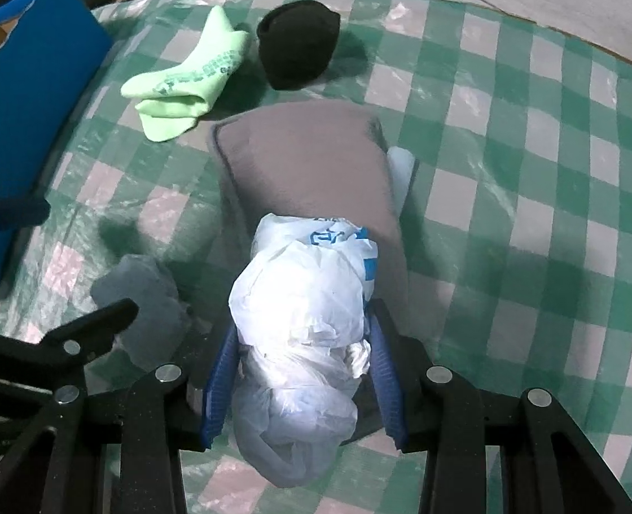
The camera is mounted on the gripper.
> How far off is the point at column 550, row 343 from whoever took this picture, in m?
approximately 0.175 m
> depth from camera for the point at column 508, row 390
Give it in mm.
approximately 172 mm
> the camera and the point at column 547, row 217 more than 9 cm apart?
yes
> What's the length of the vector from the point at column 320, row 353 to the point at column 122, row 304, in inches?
approximately 3.9 in
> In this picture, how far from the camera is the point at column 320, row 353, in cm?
approximately 9.7 cm
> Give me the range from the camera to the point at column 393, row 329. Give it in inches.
approximately 3.9 in
